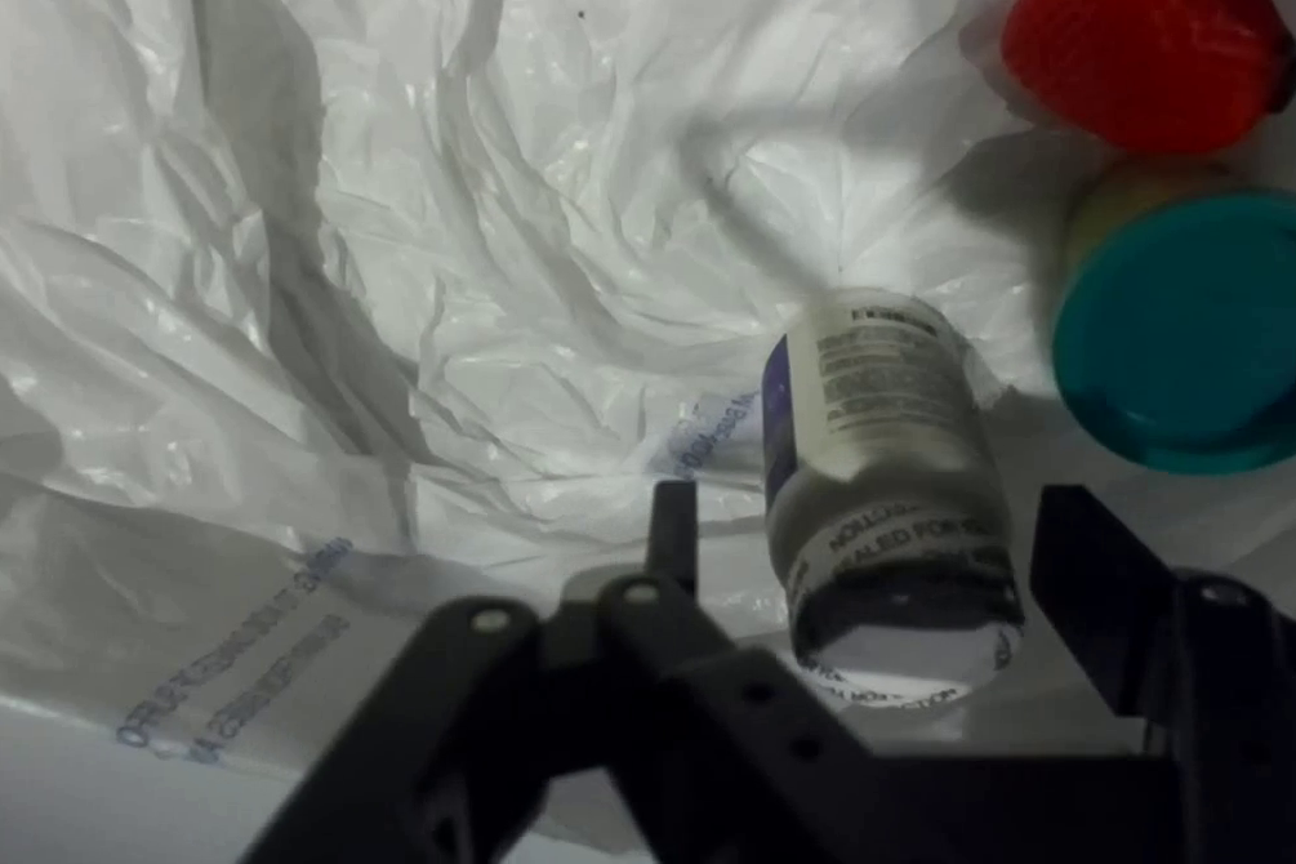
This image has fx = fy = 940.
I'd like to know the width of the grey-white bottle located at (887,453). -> About 1.7 inches.
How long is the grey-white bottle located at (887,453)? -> About 3.5 inches.
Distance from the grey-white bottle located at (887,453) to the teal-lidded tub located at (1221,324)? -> About 2.3 inches.
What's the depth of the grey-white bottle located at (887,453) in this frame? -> About 6.8 inches.
